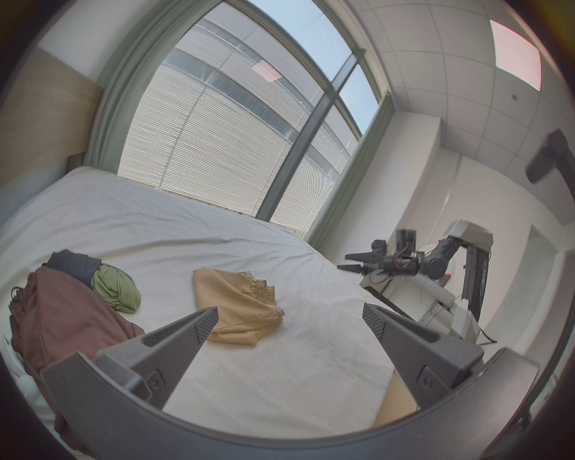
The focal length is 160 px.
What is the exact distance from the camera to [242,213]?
61.16 inches

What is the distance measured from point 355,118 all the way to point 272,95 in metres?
1.296

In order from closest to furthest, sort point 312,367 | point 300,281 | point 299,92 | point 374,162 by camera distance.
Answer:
point 312,367, point 300,281, point 299,92, point 374,162

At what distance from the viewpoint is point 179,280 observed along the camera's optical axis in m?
0.382

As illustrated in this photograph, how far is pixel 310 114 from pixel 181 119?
4.166 feet

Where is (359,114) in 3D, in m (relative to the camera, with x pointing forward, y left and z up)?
(1.747, -1.009, 1.631)

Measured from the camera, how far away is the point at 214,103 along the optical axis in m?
0.912

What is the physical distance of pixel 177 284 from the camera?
1.200 feet

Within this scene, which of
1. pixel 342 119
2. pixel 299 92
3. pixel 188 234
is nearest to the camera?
pixel 188 234

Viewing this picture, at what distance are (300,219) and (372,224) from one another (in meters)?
0.982

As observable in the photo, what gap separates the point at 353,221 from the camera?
6.880ft

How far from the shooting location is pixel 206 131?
3.247 ft

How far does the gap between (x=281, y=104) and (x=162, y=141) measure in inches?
42.15

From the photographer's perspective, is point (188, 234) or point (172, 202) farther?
point (172, 202)

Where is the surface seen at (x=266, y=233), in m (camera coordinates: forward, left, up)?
(1.222, 0.162, -0.023)

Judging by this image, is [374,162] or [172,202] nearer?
[172,202]

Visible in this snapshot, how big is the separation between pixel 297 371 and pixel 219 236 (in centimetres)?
66.9

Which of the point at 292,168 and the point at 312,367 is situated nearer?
the point at 312,367

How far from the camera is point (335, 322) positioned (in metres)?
0.563

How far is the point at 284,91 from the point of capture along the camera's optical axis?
3.790 ft

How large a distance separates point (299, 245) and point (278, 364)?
112.6 cm

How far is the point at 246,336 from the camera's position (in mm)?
324

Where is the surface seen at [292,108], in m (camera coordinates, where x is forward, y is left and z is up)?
(1.290, -0.049, 1.208)
